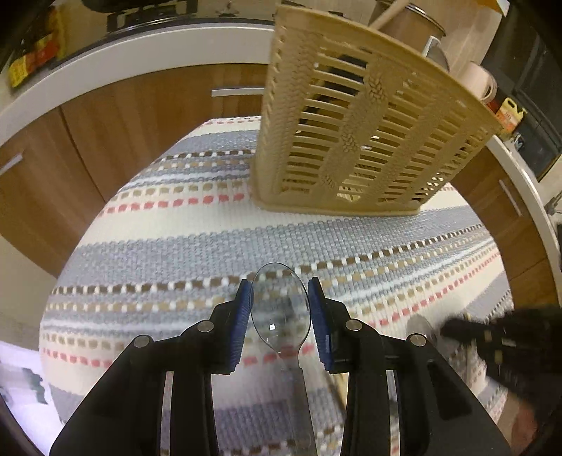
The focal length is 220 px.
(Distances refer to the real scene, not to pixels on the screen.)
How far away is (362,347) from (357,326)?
0.011 metres

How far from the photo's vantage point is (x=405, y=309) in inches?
6.16

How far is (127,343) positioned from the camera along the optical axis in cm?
10.8

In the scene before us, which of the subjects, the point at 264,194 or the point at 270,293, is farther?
the point at 264,194

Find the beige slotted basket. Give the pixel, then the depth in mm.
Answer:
(358, 147), 121 mm

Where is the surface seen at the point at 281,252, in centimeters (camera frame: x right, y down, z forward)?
(0.1, 1.5, 16.2)

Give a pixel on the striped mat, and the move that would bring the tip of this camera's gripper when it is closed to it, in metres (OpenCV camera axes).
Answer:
(175,253), offset (-0.078, -0.020, 0.016)

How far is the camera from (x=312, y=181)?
0.500ft

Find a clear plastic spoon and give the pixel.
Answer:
(280, 312)

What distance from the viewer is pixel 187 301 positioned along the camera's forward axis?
0.435 feet

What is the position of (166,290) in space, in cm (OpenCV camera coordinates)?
(-8.0, 4.0, 13.2)

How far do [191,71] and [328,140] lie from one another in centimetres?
21.4

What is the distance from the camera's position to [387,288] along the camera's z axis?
0.536 ft

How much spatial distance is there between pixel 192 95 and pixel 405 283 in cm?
33.2

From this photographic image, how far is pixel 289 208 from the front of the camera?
178 millimetres

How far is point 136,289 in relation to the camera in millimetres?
127

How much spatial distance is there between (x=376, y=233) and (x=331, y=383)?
0.445 ft

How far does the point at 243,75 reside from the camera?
22.8cm

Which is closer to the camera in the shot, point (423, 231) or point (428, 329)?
point (428, 329)

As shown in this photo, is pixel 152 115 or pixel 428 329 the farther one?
pixel 152 115
